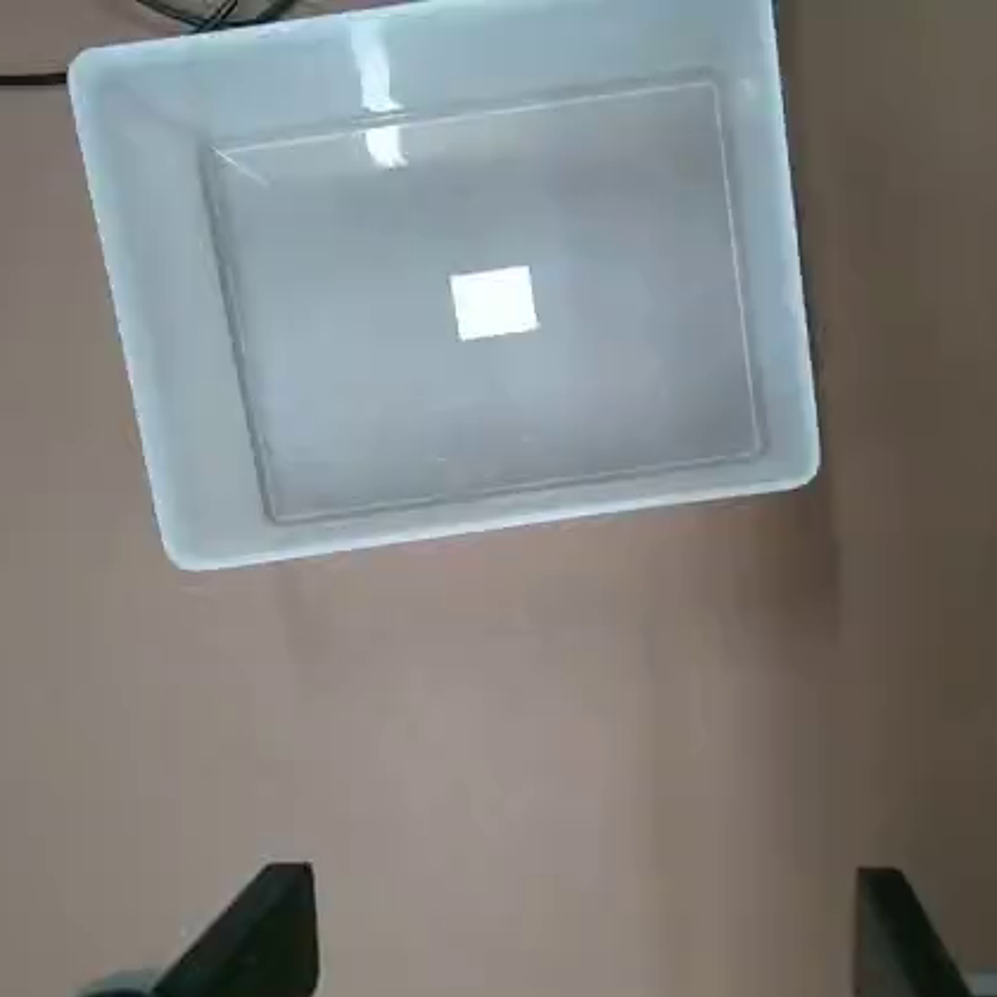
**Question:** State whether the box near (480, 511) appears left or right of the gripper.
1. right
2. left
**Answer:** 2

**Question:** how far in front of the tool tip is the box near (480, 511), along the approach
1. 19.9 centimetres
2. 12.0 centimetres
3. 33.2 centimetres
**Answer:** 3

